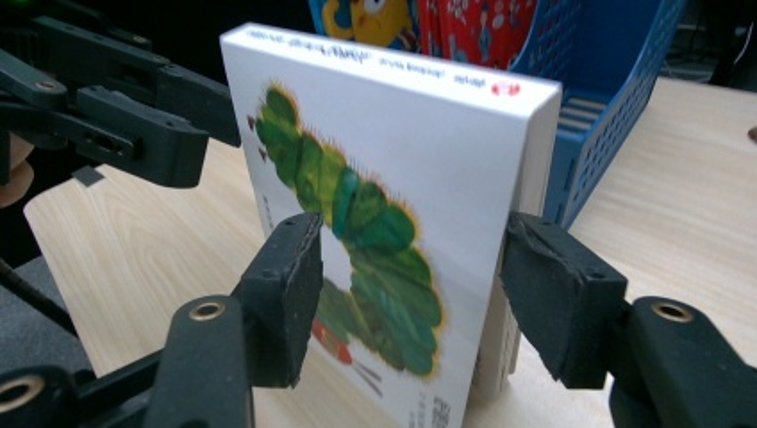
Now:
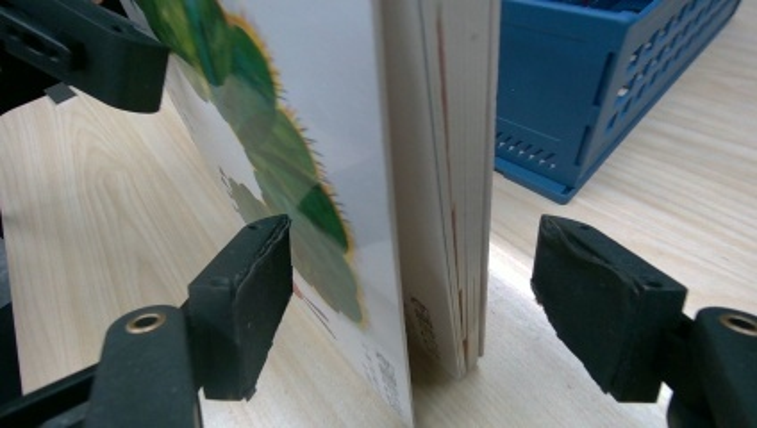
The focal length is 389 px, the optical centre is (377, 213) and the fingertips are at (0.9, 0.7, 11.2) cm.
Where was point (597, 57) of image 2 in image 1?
[565, 163]
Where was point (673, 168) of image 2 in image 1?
[623, 227]
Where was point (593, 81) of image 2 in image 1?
[563, 176]
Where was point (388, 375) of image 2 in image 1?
[441, 416]
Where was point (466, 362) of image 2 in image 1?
[501, 382]
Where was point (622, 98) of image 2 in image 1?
[581, 180]
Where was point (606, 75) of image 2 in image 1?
[571, 173]
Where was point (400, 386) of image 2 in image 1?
[454, 421]
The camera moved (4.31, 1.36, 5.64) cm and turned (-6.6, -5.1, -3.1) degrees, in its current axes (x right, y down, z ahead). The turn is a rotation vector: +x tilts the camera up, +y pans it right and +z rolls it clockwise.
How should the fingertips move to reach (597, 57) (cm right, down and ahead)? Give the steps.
Match in image 1: (565, 163)
Lens distortion: small
With the camera's turn undone = (565, 163) rotated by (6.6, 5.1, 3.1) degrees = (618, 125)
Shift in y = 125 - 57 = 68 px
Pixels from centre = 125 - 213 = -88 px
Depth = (focal length * move down - pixels from centre * move ahead) / shift = (389 * 1.36 - (-88) * 5.64) / 68 = (529.04 - (-496.32)) / 68 = 1025.36 / 68 = 15.1 cm
Right of the camera = (x - centre x) * depth / focal length = (597 - 377) * 15.1 / 389 = 8.5 cm
Down from the camera = (y - centre y) * depth / focal length = (57 - 213) * 15.1 / 389 = -6.1 cm
From the fingertips = (right, down, depth) - fingertips = (8.5, -6.1, 15.1) - (0.9, 0.7, 11.2) = (7.6, -6.8, 3.9) cm
If I closed now, would that point be between the fingertips? no
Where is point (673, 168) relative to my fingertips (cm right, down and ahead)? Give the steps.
Match in image 1: (623, 227)
Lens distortion: small
With the camera's turn undone = (623, 227) rotated by (6.6, 5.1, 3.1) degrees = (675, 197)
Shift in y = 197 - 168 = 29 px
Pixels from centre = 197 - 213 = -16 px
Depth = (focal length * move down - pixels from centre * move ahead) / shift = (389 * 1.36 - (-16) * 5.64) / 29 = (529.04 - (-90.24)) / 29 = 619.28 / 29 = 21.4 cm
Right of the camera: about 16.5 cm
Down from the camera: about -2.5 cm
From the fingertips = (right, down, depth) - fingertips = (16.5, -2.5, 21.4) - (0.9, 0.7, 11.2) = (15.6, -3.2, 10.2) cm
If I closed now, would that point be between the fingertips? no
